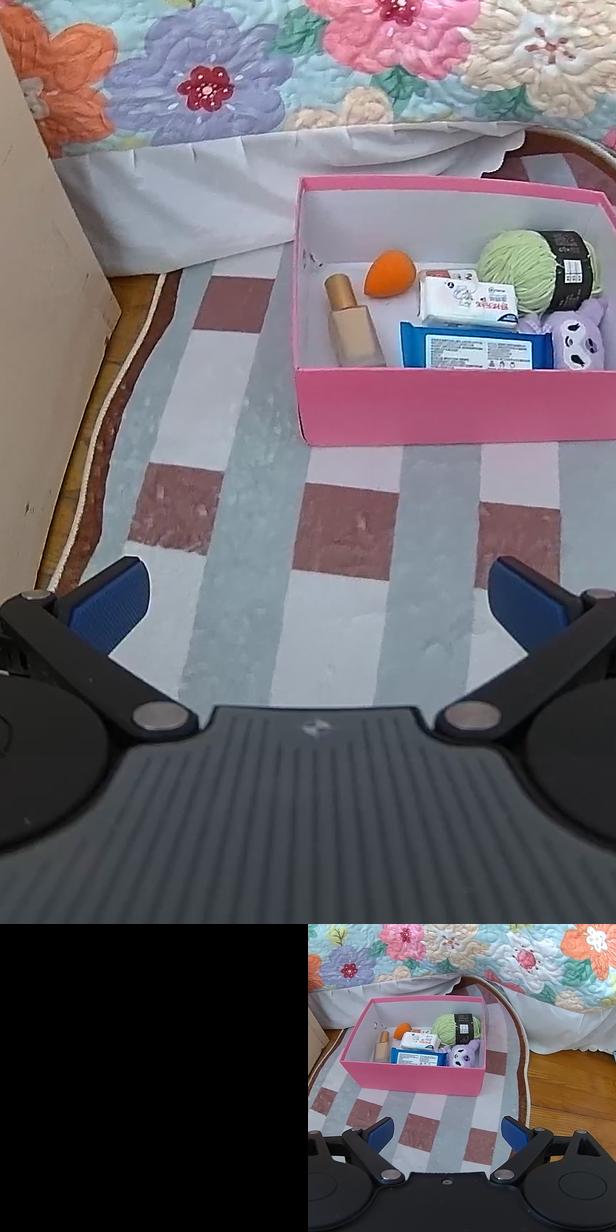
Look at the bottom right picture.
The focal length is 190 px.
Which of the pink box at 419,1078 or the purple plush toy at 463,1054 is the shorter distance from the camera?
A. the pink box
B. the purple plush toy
A

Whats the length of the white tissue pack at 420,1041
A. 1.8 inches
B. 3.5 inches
B

